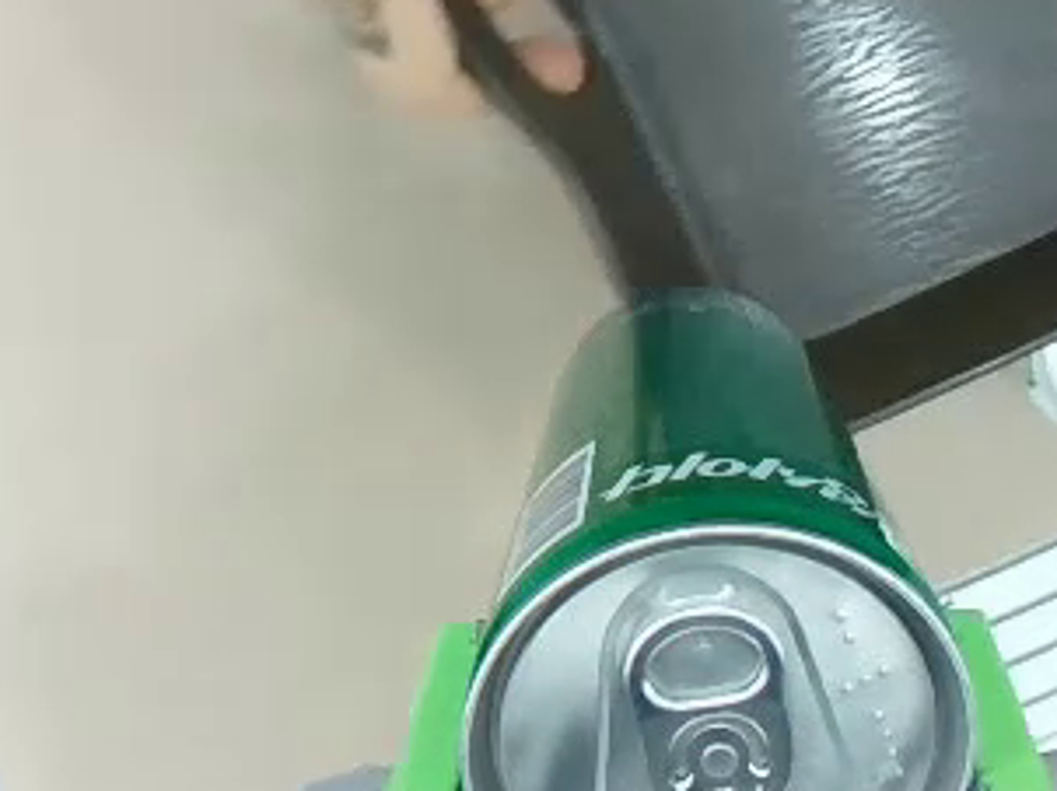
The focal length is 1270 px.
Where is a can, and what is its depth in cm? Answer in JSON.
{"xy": [719, 705], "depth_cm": 10.7}
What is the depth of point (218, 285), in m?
0.509
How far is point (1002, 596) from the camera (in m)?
0.654
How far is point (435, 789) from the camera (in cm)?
11.0
